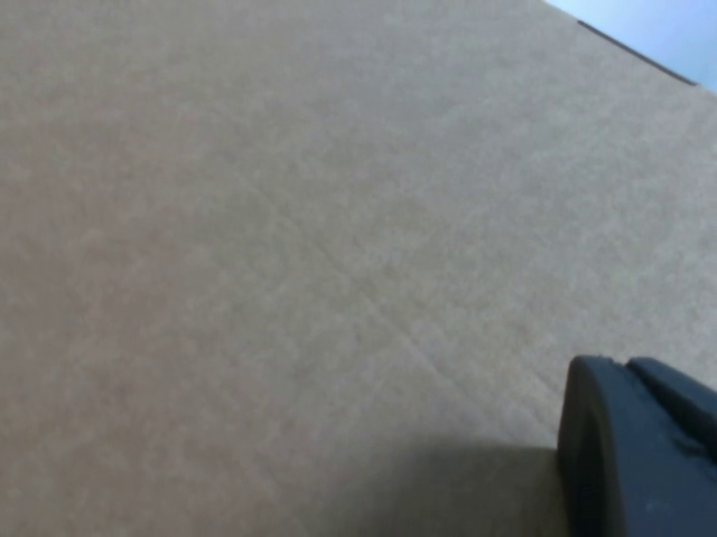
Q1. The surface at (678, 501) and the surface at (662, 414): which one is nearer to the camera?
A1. surface at (678, 501)

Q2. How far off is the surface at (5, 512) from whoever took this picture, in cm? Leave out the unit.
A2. 10.8

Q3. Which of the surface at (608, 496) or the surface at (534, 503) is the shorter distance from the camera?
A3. surface at (608, 496)

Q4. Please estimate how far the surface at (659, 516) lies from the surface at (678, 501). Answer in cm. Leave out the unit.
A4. 0.5

